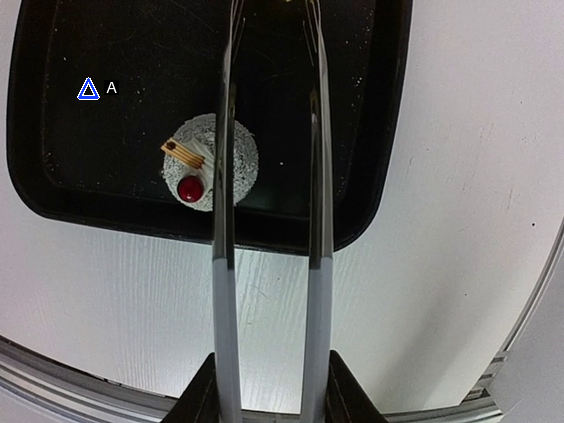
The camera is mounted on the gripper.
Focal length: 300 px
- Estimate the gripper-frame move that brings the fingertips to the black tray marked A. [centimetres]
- About 12 centimetres to the left, 9 centimetres up and 12 centimetres forward.
